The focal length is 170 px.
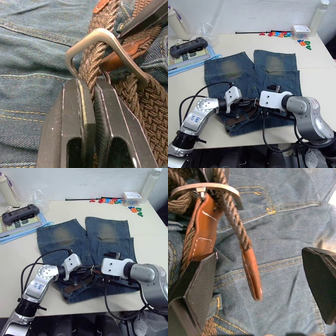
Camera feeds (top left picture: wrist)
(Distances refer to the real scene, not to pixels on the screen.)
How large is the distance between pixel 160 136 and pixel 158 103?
0.018 m

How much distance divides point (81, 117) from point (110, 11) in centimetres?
6.8

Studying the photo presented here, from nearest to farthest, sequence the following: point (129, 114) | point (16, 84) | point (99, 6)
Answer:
point (129, 114) < point (99, 6) < point (16, 84)

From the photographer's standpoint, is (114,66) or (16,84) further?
(16,84)

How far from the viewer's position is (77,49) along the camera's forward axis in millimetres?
99

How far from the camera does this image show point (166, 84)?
125 mm

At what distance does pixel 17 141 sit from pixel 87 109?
0.228ft

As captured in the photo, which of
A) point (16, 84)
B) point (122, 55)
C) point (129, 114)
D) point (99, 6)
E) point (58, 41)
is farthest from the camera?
point (58, 41)

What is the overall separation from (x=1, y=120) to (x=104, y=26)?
94mm

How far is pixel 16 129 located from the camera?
0.379 feet

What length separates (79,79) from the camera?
0.085 m

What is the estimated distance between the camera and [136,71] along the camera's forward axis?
100 millimetres

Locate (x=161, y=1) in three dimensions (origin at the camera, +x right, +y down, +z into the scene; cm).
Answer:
(5.7, -6.1, 12.5)

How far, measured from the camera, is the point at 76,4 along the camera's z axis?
0.253 metres

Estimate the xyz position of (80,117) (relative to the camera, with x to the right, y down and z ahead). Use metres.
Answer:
(-0.002, 0.013, 0.065)

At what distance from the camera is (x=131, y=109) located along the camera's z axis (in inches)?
3.78

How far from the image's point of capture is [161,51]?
0.127 meters

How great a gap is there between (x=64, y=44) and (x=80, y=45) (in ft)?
0.328

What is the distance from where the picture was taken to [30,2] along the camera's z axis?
0.828ft

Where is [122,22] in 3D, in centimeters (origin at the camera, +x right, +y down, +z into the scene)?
(4.6, -7.4, 20.2)

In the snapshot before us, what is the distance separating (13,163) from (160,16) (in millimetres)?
143

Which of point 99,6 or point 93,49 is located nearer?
point 93,49

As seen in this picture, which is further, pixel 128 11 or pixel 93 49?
pixel 128 11
